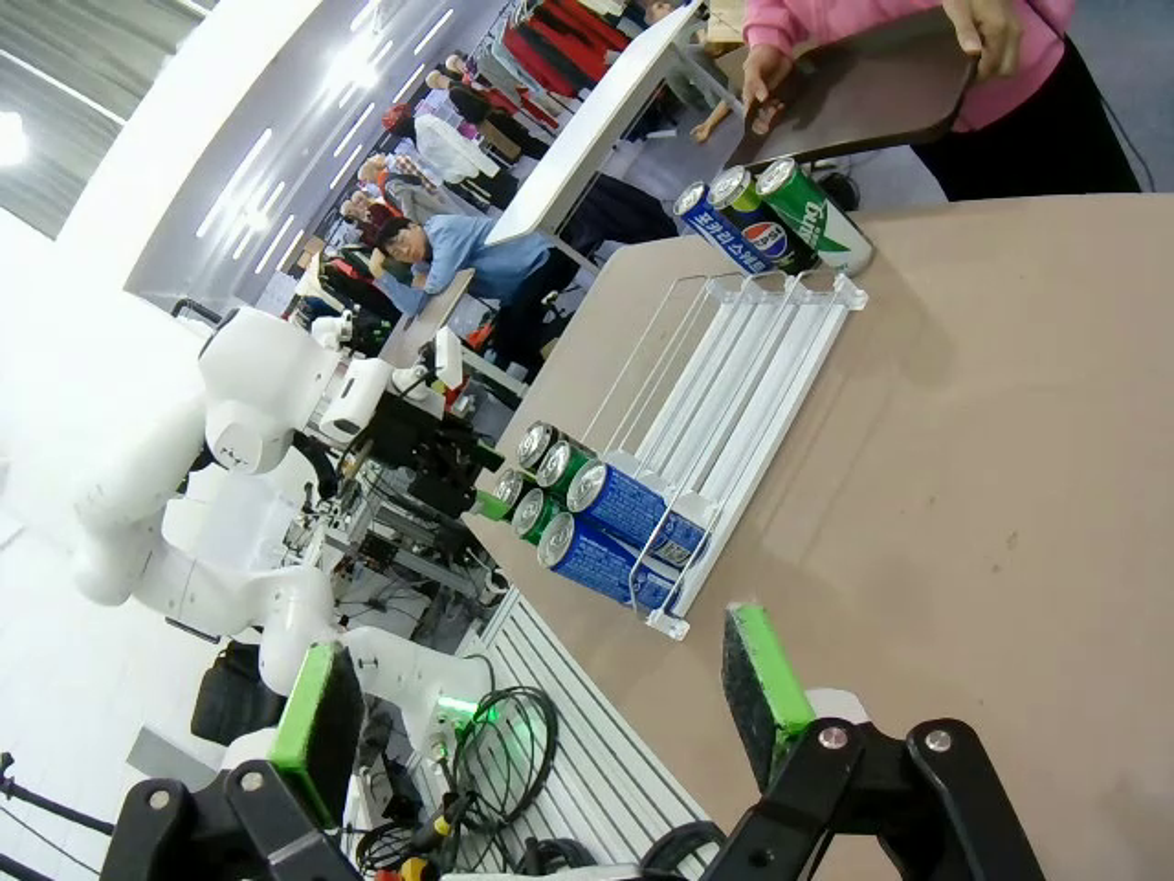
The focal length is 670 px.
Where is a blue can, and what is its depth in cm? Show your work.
Location: (630, 509)
Opposite edges: (574, 478), (701, 551)
Size in pixels = √((701 - 574)² + (551 - 478)²) = 146 px
True size ≈ 13.7 cm
Depth = focal length · true size / size in pixels = 670 · 13.7 / 146 = 62.9 cm
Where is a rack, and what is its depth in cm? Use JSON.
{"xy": [707, 421], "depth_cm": 72.1}
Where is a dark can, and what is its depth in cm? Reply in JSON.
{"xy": [730, 191], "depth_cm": 65.0}
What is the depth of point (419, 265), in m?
2.85
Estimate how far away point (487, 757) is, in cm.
99.4
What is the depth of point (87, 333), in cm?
339.1
